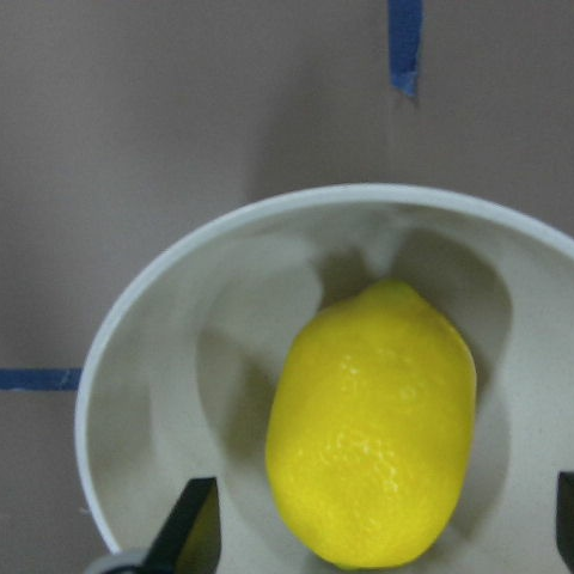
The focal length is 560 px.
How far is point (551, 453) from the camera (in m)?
0.182
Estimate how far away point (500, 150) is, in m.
0.169
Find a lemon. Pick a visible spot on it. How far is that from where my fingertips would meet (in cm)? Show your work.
Where the fingertips would meet: at (384, 487), depth ~ 16.0 cm
Lemon: at (371, 419), depth ~ 14.3 cm
Ahead = object depth - fingertip depth = 14.3 - 16.0 = -1.7 cm
Right of the fingertips ~ -0.5 cm
Down from the fingertips ~ -2.4 cm
Total distance = sqrt(ahead**2 + right**2 + down**2) = sqrt((-1.7)**2 + (-0.5)**2 + (-2.4)**2) = 3.0 cm
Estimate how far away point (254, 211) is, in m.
0.112
